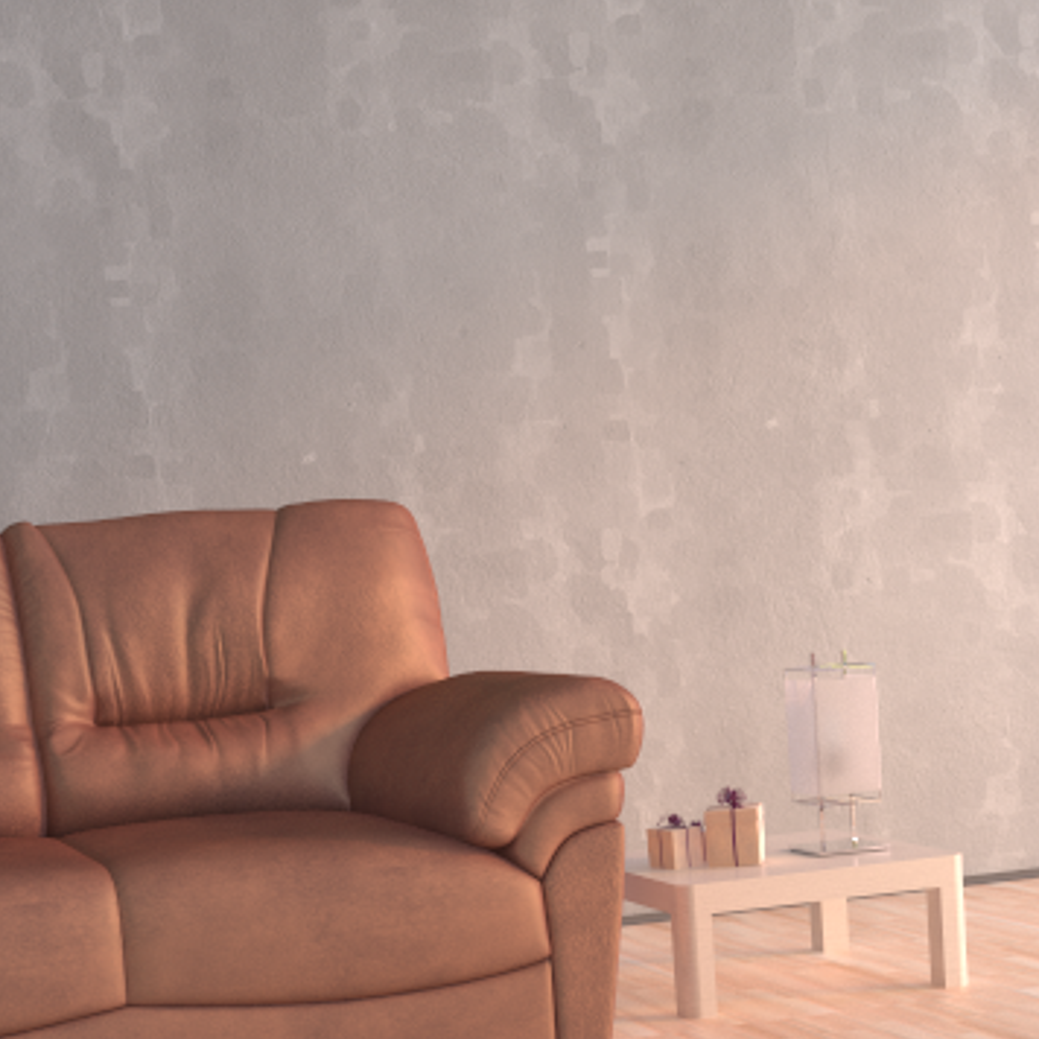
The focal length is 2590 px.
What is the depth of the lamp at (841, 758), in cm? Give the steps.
Endpoints: (829, 666), (839, 852)
Physical size ≈ 34.8 cm
Size in the image = √((839 − 829)² + (852 − 666)²) = 186 px
Depth = focal length × physical size ÷ size in the image = 2590 × 34.8 ÷ 186 = 484.6 cm
